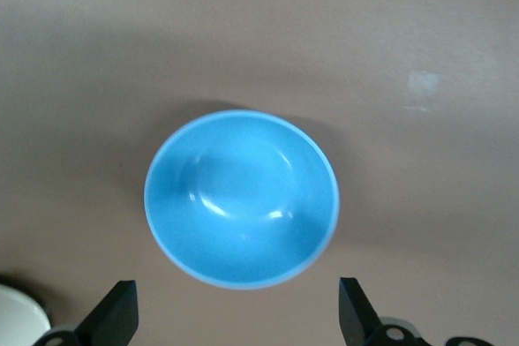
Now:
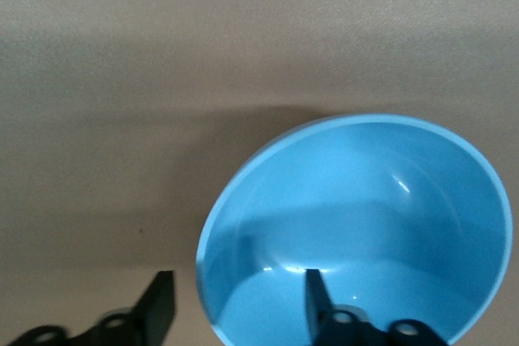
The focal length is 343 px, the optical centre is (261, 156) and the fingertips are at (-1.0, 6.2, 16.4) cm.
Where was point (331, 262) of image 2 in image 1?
[234, 207]
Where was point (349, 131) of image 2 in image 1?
[261, 123]
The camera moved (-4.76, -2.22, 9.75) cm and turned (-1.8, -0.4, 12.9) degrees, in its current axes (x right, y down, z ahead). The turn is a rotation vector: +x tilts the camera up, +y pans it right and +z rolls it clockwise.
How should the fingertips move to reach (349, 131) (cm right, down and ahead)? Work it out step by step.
Match in image 1: (261, 123)
Lens distortion: small
Corrected for the turn = (261, 123) rotated by (1.8, 0.4, -12.9) degrees = (255, 113)
Shift in x = 255 - 349 = -94 px
Pixels from centre = 255 - 261 = -6 px
Depth = (focal length × move right - pixels from centre × move ahead) / shift = (343 × (-4.76) - (-6) × 9.75) / (-94) = (-1632.68 - (-58.5)) / (-94) = -1574.18 / (-94) = 16.7 cm
Right of the camera = (x - centre x) × depth / focal length = (349 - 261) × 16.7 / 343 = 4.3 cm
Down from the camera = (y - centre y) × depth / focal length = (131 - 156) × 16.7 / 343 = -1.2 cm
From the fingertips = (right, down, depth) - fingertips = (4.3, -1.2, 16.7) - (-1.0, 6.2, 16.4) = (5.3, -7.4, 0.3) cm
Between the fingers? no
